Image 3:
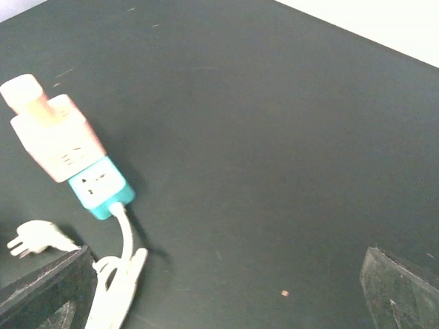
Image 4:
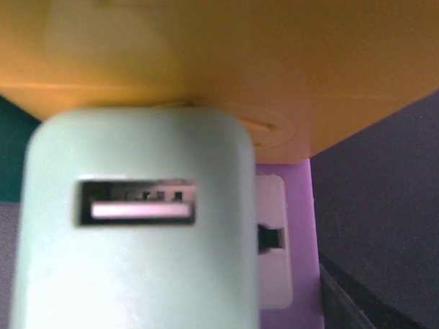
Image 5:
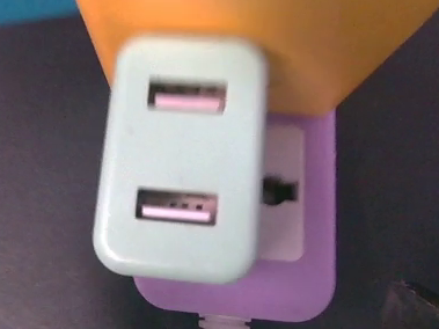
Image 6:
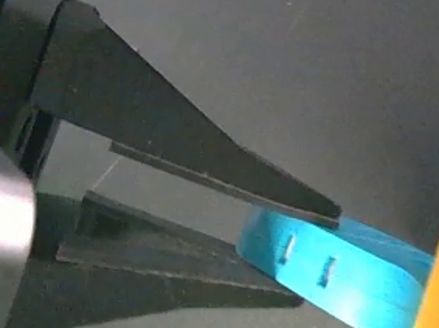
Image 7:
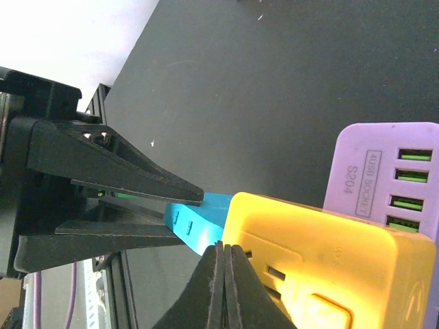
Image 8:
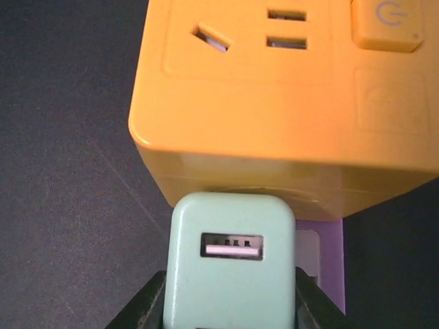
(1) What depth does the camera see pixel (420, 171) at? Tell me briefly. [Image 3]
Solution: 32.7cm, roughly.
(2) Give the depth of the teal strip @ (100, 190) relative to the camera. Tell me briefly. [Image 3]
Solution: Estimated at 30.4cm.
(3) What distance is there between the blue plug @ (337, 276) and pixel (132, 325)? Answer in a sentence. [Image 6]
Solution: It comes to 18.4cm.
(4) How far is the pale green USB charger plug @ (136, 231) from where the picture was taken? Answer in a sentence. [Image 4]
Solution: I'd estimate 4.2cm.
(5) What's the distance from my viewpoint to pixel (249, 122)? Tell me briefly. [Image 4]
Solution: Roughly 5.9cm.
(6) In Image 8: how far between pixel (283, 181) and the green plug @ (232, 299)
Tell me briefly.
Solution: ~2.5cm
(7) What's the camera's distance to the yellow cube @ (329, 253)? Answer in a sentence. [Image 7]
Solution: The yellow cube @ (329, 253) sits about 7.4cm away.
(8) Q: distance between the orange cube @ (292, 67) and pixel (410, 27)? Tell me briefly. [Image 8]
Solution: Best guess: 2.3cm.
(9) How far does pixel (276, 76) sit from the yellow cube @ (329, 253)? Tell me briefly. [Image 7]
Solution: Around 18.3cm, point to point.
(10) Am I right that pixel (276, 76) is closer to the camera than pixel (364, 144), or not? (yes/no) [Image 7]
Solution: No.
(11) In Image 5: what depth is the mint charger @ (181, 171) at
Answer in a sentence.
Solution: I'd say 6.8cm.
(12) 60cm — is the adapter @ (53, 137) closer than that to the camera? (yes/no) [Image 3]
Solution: Yes.
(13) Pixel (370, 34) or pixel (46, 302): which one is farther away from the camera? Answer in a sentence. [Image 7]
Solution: Pixel (46, 302) is more distant.
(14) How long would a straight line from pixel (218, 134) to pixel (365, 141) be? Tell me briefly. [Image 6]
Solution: Roughly 13.1cm in a straight line.
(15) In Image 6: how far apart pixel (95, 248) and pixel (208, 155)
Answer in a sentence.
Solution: The distance is about 3.0cm.
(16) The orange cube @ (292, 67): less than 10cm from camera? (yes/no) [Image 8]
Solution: Yes.
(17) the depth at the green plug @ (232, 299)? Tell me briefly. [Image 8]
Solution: Roughly 6.6cm from the viewpoint.
